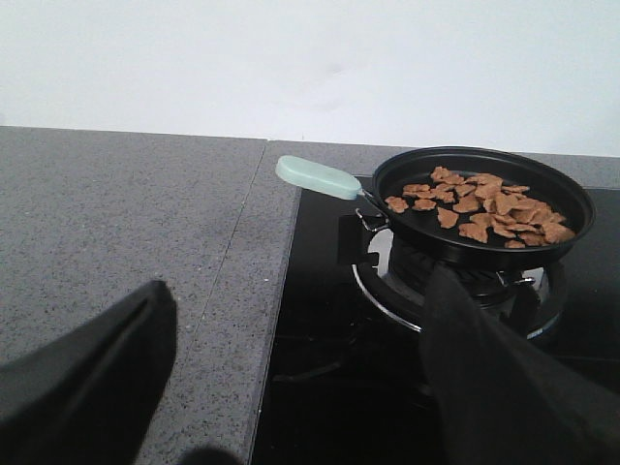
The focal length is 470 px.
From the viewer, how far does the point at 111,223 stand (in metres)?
0.490

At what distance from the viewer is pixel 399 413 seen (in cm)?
31.0

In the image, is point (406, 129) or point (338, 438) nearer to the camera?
point (338, 438)

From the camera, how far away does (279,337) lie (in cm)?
36.1

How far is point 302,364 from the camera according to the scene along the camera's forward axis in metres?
0.341

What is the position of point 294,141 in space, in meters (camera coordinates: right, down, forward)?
(-0.022, -0.098, 0.669)

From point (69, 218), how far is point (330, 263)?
27.8 cm

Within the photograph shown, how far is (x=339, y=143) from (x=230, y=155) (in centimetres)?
15.4

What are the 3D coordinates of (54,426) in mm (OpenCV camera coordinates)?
(-36, 30, 67)

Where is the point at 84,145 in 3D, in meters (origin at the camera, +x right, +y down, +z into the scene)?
(-0.304, -0.088, 0.642)

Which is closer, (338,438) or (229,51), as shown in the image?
(338,438)

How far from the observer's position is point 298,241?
1.532 ft

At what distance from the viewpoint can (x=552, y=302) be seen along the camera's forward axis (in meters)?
0.383

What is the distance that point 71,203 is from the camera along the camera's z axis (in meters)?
0.520

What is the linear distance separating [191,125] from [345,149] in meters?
0.220

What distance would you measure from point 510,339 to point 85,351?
7.2cm

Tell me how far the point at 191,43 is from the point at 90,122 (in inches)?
7.84

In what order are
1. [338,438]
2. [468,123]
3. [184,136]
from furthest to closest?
[184,136] → [468,123] → [338,438]

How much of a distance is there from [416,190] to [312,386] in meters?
0.188

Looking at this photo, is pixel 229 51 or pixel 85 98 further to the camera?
pixel 85 98

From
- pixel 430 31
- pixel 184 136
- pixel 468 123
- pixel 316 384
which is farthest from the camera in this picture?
pixel 184 136

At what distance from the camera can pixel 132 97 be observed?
656 millimetres

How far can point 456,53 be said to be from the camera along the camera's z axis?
0.589 meters
